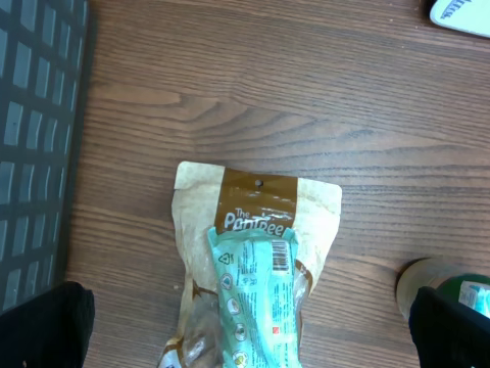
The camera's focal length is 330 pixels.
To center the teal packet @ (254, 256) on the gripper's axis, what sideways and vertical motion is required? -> 6 millimeters right, 96 millimeters down.
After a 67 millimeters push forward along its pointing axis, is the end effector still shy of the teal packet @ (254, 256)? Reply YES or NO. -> YES.
